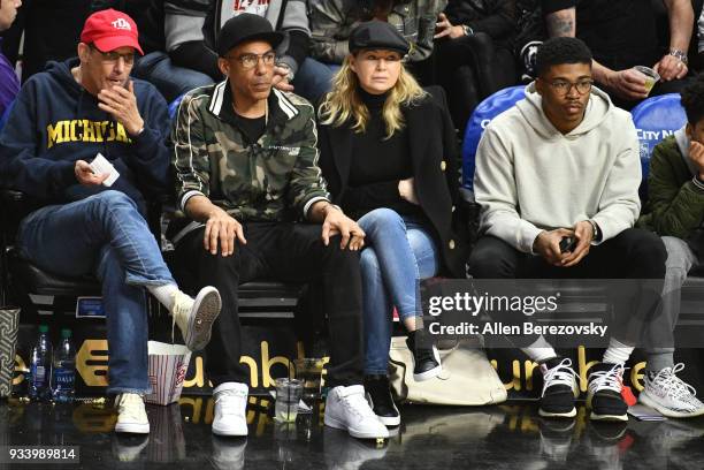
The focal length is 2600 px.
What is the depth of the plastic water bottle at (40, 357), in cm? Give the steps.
Opposite edges: (41, 323), (39, 400)
Physical size ≈ 31.6 cm
Size in pixels = √((41 - 39)² + (400 - 323)²) = 77 px
Depth = focal length × physical size / size in pixels = 2600 × 31.6 / 77 = 1067.0 cm
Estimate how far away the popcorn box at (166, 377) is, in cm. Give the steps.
Opposite edges: (165, 342), (165, 405)
Physical size ≈ 25.8 cm
Size in pixels = 405 - 342 = 63 px
Depth = focal length × physical size / size in pixels = 2600 × 25.8 / 63 = 1064.8 cm
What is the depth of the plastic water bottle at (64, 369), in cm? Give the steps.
Opposite edges: (63, 328), (63, 401)
Physical size ≈ 30.2 cm
Size in pixels = 401 - 328 = 73 px
Depth = focal length × physical size / size in pixels = 2600 × 30.2 / 73 = 1075.6 cm
